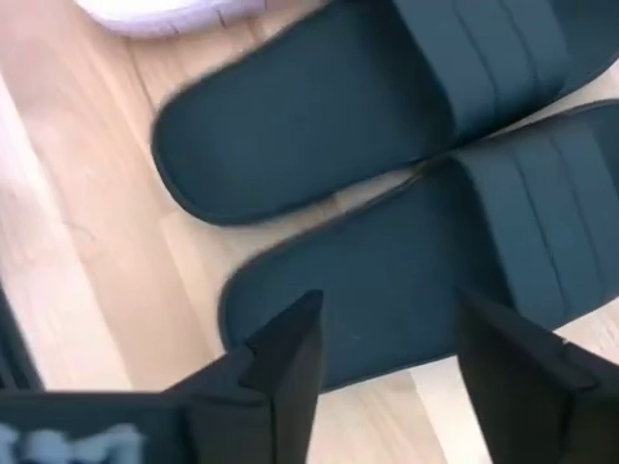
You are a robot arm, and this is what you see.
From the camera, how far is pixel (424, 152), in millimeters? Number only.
198

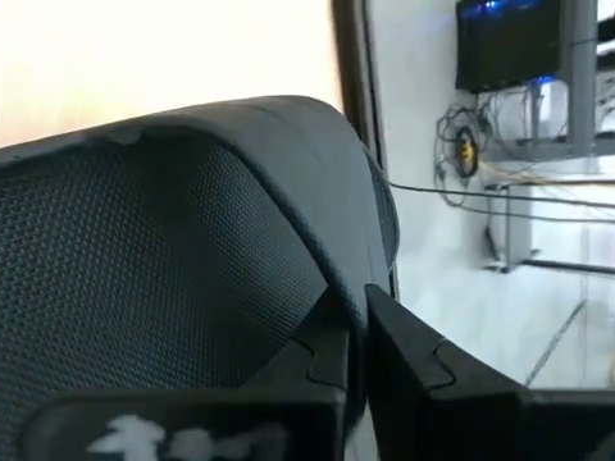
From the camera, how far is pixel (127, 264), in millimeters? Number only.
119

